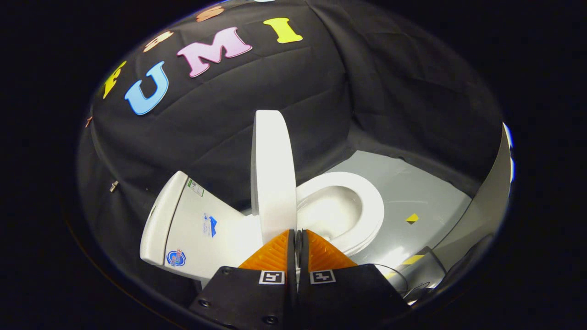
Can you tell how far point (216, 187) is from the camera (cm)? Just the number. 82.9
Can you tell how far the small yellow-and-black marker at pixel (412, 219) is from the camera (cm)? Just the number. 56.0
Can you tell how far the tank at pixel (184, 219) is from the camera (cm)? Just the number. 26.5
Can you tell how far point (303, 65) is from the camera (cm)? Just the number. 62.3
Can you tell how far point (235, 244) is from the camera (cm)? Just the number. 35.6
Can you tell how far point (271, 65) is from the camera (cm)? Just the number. 56.7
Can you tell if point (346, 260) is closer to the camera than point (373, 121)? Yes.
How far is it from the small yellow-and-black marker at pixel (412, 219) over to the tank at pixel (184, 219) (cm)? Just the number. 91.4
